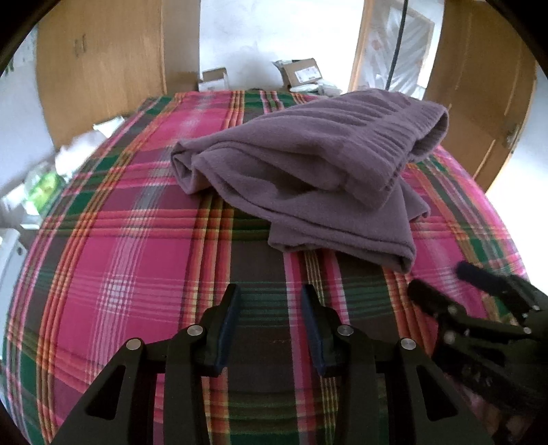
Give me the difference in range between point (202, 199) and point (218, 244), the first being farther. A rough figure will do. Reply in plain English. That's about 3 cm.
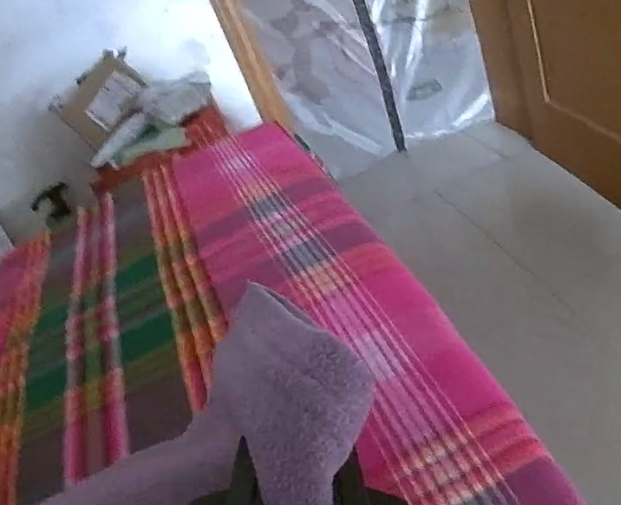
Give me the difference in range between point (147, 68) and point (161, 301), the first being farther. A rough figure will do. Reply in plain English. That's about 94 cm.
